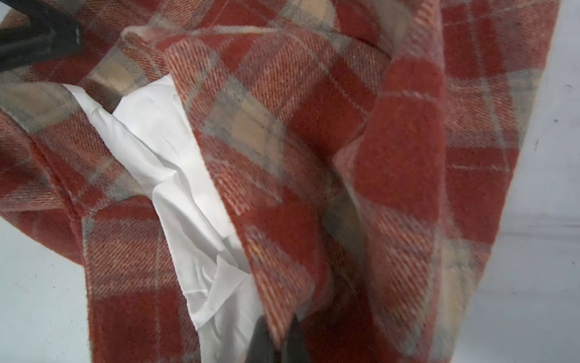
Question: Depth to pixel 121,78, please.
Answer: About 7.6 in.

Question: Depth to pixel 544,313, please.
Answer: About 6.4 in.

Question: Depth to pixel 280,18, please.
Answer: About 7.5 in.

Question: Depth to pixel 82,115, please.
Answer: About 6.8 in.

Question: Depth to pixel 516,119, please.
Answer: About 6.3 in.

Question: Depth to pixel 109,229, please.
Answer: About 6.3 in.

